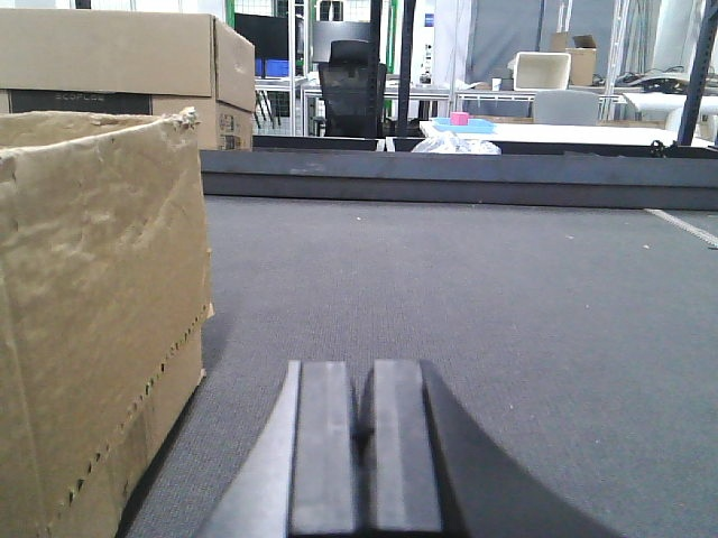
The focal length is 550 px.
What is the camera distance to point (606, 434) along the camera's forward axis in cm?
37.2

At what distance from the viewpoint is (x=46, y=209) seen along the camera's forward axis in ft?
0.700

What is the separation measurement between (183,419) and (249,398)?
2.07 inches

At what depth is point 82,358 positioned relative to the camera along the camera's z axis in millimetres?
227

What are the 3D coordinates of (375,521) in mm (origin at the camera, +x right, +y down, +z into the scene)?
(2, 36, 75)

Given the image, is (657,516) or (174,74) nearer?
(657,516)

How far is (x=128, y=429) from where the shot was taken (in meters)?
0.248

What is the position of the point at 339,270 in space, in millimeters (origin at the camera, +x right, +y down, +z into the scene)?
(-23, 24, 656)

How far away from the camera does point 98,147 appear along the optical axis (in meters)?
0.243

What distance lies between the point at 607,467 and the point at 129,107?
98.0 centimetres

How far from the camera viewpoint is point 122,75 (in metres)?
0.882

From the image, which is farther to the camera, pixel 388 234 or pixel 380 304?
pixel 388 234

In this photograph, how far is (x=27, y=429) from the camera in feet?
0.731

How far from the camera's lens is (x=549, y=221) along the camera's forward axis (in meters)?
0.868

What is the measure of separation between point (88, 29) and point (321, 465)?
1.012 meters

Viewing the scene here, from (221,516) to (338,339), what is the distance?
42.5 centimetres

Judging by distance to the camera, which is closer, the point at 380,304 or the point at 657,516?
the point at 657,516

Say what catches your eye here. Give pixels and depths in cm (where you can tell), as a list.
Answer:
- dented box [100, 325]: 21.0 cm
- cleaner carton [113, 55]: 89.0 cm
- black office chair [355, 80]
- dark rail [449, 177]: 100.5 cm
- grey tabletop [482, 291]: 60.1 cm
